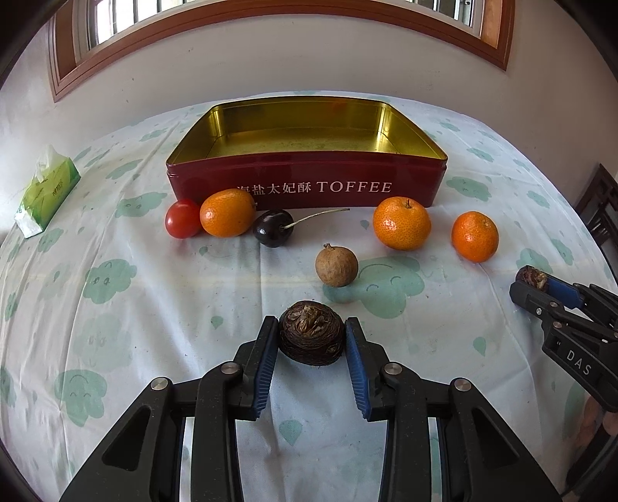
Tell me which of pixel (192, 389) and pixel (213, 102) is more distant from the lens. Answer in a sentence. Given pixel (192, 389) and pixel (213, 102), the farther one from the lens is pixel (213, 102).
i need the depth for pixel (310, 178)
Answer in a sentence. From the viewpoint of this photo, pixel (310, 178) is 16.6 cm away.
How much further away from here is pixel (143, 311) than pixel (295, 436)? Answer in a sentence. The depth of pixel (143, 311) exceeds that of pixel (295, 436) by 3.5 cm.
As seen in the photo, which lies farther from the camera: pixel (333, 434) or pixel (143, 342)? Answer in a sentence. For pixel (333, 434) versus pixel (143, 342), the deeper object is pixel (143, 342).
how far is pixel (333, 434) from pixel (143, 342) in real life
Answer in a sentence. Pixel (333, 434) lies at a distance from pixel (143, 342) of about 12.3 cm.
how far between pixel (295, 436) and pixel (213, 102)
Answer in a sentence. Taking depth into account, pixel (295, 436) and pixel (213, 102) are 57.0 cm apart.
